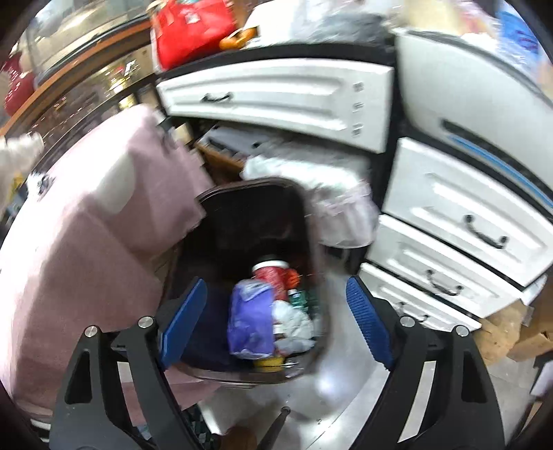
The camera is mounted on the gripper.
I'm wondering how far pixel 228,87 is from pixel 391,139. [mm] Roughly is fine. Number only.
367
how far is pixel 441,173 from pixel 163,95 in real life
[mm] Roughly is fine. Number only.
870
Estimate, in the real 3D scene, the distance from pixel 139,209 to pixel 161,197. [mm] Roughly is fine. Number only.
35
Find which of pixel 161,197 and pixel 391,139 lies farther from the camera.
pixel 391,139
